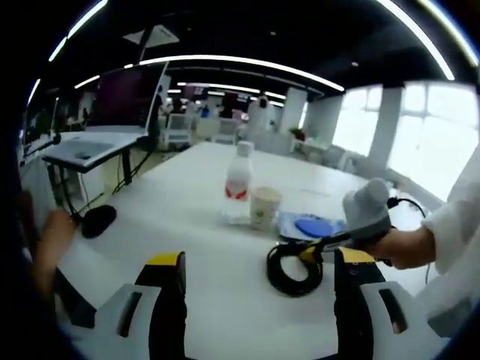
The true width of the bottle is 49 mm.
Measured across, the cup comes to 57 mm.
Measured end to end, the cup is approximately 98 mm.
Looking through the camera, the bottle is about 339 mm away.
